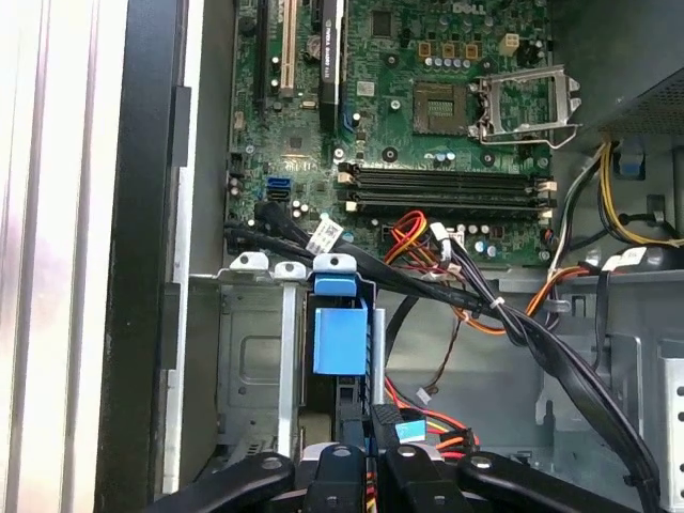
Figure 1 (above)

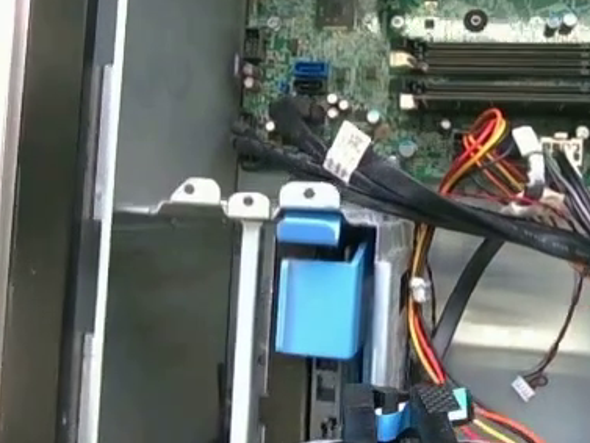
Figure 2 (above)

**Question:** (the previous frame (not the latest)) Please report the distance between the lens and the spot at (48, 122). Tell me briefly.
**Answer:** About 33.1 centimeters from the camera.

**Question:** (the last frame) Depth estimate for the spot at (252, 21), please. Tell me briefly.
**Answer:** Close to 32.7 centimeters.

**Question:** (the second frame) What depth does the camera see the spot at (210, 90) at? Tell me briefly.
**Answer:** 28.6 centimeters, roughly.

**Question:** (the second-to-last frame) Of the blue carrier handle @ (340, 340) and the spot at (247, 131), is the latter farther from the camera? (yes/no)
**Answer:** Yes

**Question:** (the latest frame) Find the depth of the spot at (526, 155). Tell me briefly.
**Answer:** 23.4 centimeters.

